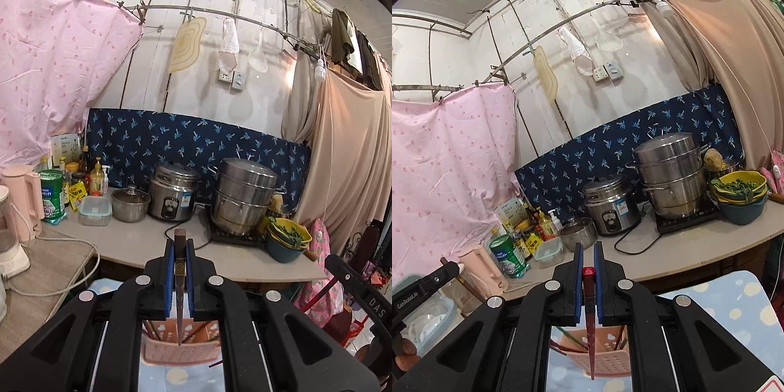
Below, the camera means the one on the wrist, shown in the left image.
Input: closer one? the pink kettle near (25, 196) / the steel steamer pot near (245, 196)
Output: the pink kettle
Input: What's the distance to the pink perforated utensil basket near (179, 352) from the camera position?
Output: 10.8 in
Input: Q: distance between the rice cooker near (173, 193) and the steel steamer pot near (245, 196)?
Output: 12.5 in
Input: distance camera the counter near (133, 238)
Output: 27.9 in
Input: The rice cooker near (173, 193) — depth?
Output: 32.7 in
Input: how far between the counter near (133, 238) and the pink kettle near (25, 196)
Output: 17.8 in
